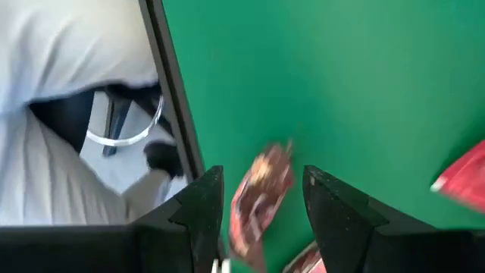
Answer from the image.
In the gripper's own frame, the red packet at <460, 182>'s up/down displacement from the approach line is 3cm down.
In the gripper's own frame, the dark brown-red candy bar at <267, 182>'s up/down displacement from the approach line is 3cm down.
Looking down the gripper's axis, the fingertips are behind the red packet at <460, 182> by 4cm.
The axial distance from the jaws to the dark brown-red candy bar at <267, 182> is 5cm.
